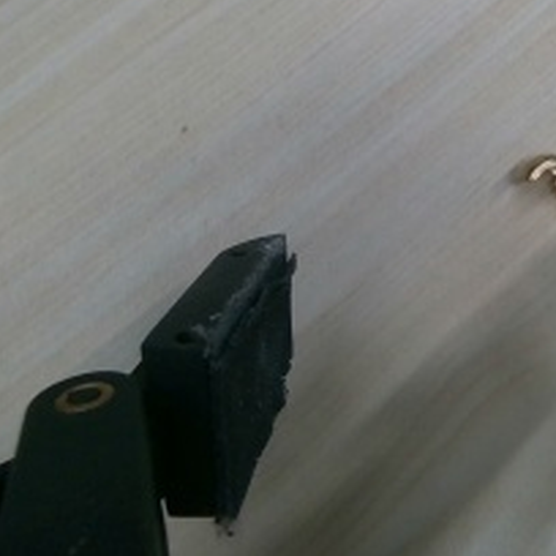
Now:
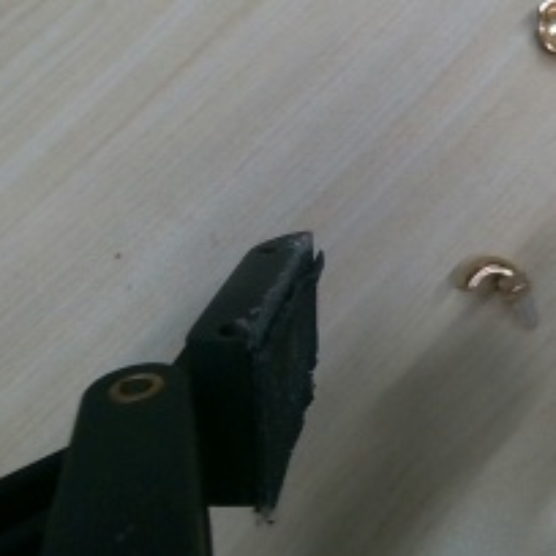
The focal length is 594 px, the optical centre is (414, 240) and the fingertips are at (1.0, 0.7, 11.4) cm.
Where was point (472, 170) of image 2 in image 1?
[534, 81]
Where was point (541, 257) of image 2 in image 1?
out of view
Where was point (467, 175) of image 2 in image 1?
[529, 85]
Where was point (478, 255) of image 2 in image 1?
[538, 154]
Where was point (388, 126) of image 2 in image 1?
[452, 36]
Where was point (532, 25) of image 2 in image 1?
out of view
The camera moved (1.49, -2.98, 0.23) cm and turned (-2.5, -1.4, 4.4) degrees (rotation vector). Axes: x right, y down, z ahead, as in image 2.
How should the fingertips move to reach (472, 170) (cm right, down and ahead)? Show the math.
Same point in image 1: (534, 81)
Lens distortion: small
With the camera's turn undone = (534, 81) rotated by (2.5, 1.4, -4.4) degrees = (537, 43)
Disparity in y = 43 - 170 = -127 px
Pixels from centre = 43 - 240 = -197 px
Depth = (focal length * move down - pixels from centre * move ahead) / disparity = (594 * (-2.98) - (-197) * 0.23) / (-127) = (-1770.12 - (-45.31)) / (-127) = -1724.81 / (-127) = 13.6 cm
Right of the camera = (x - centre x) * depth / focal length = (472 - 414) * 13.6 / 594 = 1.3 cm
Down from the camera = (y - centre y) * depth / focal length = (170 - 240) * 13.6 / 594 = -1.6 cm
From the fingertips = (right, down, depth) - fingertips = (1.3, -1.6, 13.6) - (1.0, 0.7, 11.4) = (0.3, -2.3, 2.2) cm
Between the fingers? no
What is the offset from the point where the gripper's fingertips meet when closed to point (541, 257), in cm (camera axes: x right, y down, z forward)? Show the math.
Same point in image 1: out of view, so can't triangulate
Estimated depth: about 13.0 cm
Right of the camera = (x - centre x) * depth / focal length = (541 - 414) * 13.0 / 594 = 2.8 cm
Down from the camera = (y - centre y) * depth / focal length = (257 - 240) * 13.0 / 594 = 0.4 cm
From the fingertips = (right, down, depth) - fingertips = (2.8, 0.4, 13.0) - (1.0, 0.7, 11.4) = (1.8, -0.3, 1.6) cm
Between the fingers? no
